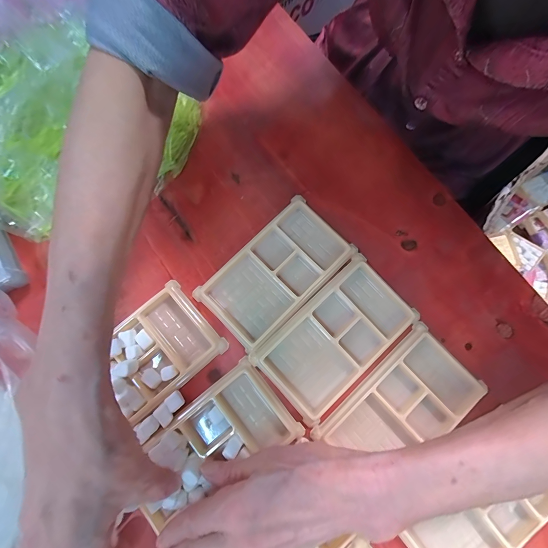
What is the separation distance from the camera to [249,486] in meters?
0.196

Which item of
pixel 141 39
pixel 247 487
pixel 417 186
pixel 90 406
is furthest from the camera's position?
pixel 417 186

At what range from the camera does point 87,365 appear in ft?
0.484

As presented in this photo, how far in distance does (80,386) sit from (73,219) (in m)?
0.086

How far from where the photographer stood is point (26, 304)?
10.81 inches

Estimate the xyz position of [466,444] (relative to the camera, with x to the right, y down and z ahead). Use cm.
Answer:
(11.8, 10.5, 18.7)

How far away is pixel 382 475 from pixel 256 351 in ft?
0.406

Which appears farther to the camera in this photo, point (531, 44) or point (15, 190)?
point (15, 190)

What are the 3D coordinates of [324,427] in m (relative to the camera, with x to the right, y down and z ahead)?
(0.042, 0.128, 0.253)

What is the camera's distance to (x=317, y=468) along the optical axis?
0.197 m

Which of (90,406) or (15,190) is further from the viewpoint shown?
(15,190)

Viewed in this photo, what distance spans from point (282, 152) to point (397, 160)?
11.7 centimetres

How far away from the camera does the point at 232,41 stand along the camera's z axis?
0.224 metres

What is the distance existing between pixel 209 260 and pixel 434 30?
261 millimetres

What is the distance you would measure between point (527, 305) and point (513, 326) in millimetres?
25

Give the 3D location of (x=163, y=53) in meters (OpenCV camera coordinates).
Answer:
(-0.066, -0.131, 0.180)

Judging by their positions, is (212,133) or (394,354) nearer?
(394,354)

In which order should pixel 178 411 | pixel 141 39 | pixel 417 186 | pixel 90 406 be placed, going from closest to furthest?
pixel 90 406, pixel 141 39, pixel 178 411, pixel 417 186

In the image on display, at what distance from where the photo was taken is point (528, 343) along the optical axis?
0.276 meters

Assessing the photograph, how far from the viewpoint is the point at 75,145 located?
0.167 meters

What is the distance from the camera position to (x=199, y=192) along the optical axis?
298mm

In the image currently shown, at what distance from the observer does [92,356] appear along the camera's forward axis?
0.150 meters

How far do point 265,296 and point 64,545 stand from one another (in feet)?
0.645
